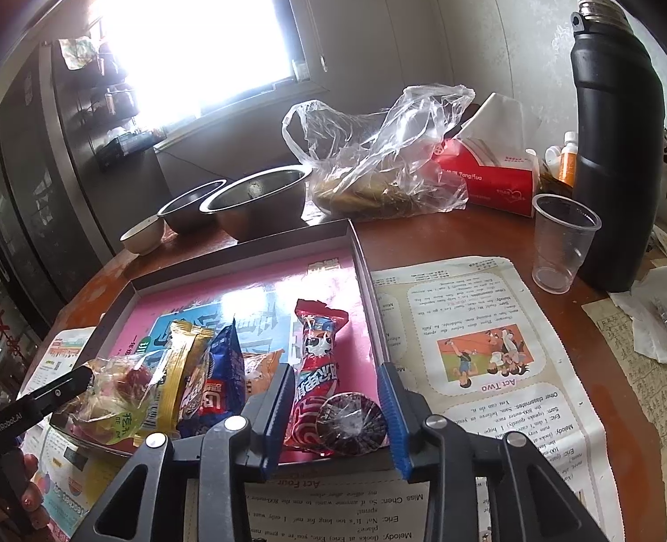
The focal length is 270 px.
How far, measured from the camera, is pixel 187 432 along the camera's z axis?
0.11 metres

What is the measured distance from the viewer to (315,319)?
0.17 metres

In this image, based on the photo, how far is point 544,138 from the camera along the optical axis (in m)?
0.53

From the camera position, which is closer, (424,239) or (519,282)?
(519,282)

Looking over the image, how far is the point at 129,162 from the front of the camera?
35.66 inches

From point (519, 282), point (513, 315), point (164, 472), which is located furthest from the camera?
point (519, 282)

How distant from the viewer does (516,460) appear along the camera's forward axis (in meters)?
0.05

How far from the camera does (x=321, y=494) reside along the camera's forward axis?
4.30 inches

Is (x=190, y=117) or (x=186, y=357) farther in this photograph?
(x=190, y=117)

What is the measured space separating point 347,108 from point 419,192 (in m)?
1.05

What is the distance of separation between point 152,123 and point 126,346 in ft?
4.06

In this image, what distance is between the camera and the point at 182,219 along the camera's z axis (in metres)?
0.47

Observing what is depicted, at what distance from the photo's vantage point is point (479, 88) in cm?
84.6

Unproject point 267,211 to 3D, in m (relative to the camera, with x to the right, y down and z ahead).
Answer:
(-0.083, -0.076, 0.335)

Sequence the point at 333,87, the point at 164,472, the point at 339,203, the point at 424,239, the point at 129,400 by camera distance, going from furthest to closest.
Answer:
the point at 333,87
the point at 339,203
the point at 424,239
the point at 129,400
the point at 164,472

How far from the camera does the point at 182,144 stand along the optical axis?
44.66 inches

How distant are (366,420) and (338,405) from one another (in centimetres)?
1.3

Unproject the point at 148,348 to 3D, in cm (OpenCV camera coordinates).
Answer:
(-18.8, 7.2, 22.2)

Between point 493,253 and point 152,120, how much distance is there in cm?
146.2

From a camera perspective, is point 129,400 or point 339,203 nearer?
point 129,400

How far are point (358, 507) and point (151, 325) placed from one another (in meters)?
0.27

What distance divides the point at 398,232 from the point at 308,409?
0.814ft

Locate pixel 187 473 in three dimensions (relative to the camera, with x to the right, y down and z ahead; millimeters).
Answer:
(-44, 58, 55)
